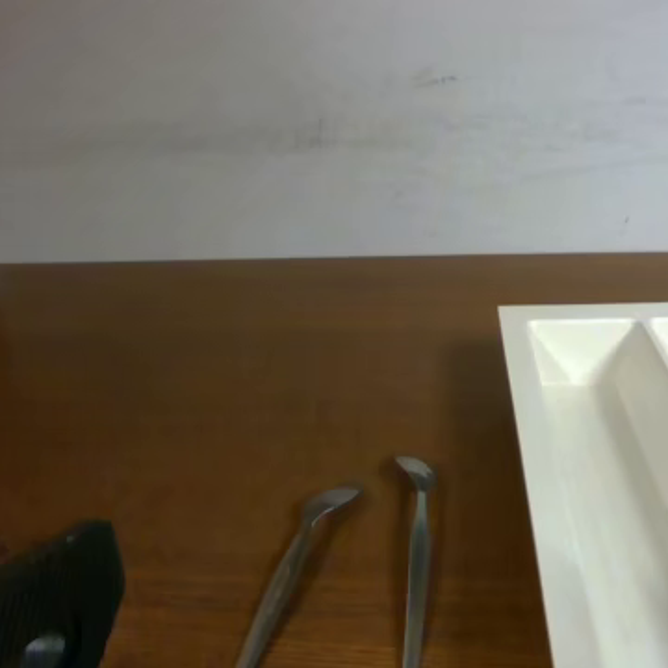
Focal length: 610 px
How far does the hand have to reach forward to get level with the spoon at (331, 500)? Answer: 19.1 centimeters
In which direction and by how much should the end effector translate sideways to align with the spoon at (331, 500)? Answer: left 4.4 centimeters
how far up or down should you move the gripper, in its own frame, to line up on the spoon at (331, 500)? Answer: down 15.8 centimeters
